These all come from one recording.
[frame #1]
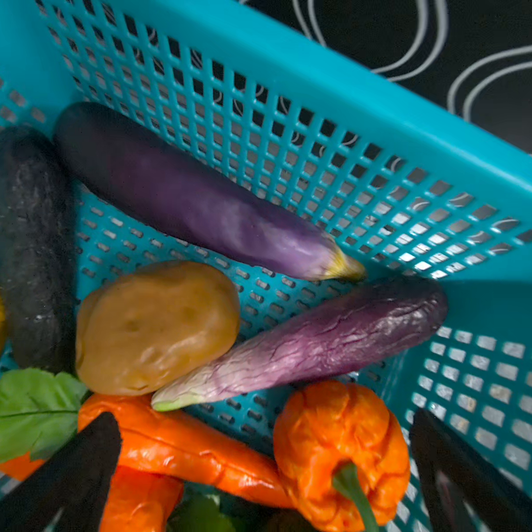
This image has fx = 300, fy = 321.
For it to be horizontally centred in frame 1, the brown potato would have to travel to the right.
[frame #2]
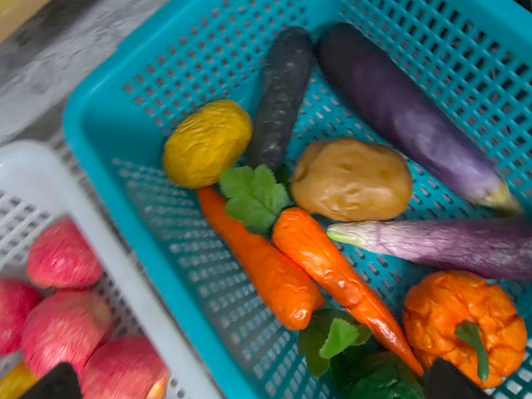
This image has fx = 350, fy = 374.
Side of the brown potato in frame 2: right.
